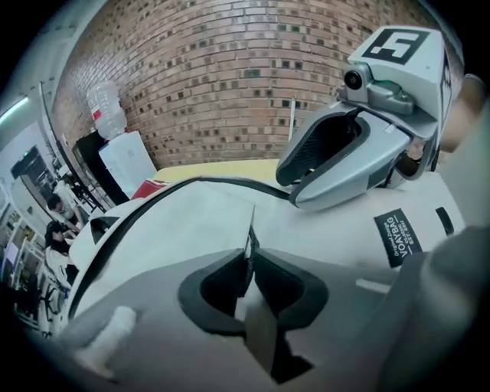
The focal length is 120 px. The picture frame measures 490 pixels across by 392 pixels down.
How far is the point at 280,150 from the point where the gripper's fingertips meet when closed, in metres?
0.829

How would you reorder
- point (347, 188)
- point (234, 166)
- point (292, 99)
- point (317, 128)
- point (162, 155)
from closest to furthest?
point (347, 188) → point (317, 128) → point (234, 166) → point (292, 99) → point (162, 155)

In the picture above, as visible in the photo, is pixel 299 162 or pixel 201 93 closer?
pixel 299 162

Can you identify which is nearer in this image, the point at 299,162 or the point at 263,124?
the point at 299,162

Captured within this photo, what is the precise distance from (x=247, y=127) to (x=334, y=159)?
0.777 m

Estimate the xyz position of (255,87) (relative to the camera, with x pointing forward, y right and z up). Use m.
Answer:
(0.538, 0.055, 0.621)

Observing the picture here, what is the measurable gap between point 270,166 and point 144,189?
1.025ft

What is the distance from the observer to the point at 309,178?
82mm

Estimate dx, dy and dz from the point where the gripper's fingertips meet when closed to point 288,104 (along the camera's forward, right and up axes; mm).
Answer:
(475, 247, 597)

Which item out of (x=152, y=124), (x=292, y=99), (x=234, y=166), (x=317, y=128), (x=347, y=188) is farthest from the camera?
(x=152, y=124)

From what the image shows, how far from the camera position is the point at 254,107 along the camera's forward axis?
2.051 feet

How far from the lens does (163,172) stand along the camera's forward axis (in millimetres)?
291

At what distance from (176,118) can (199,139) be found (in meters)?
0.241

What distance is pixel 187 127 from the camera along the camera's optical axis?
73.7 centimetres

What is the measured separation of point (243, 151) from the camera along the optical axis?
847 mm

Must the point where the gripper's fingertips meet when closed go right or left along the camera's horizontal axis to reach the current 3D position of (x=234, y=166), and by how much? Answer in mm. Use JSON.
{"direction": "left", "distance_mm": 39}

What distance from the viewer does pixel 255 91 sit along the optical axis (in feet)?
1.832

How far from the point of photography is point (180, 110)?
2.110 ft

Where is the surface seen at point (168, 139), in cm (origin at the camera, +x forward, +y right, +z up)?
(80.3, -65.5, 45.1)

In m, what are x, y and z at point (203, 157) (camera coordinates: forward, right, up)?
(0.916, -0.365, 0.294)

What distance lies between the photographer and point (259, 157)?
878mm

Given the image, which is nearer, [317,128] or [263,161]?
[317,128]

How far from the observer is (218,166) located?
29.8cm

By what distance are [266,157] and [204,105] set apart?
577 millimetres

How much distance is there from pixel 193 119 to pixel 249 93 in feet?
1.381

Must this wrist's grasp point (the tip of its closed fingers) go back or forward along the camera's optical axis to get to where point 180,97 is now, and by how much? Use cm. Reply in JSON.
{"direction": "forward", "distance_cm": 47.4}

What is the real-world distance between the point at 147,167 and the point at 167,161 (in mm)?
199
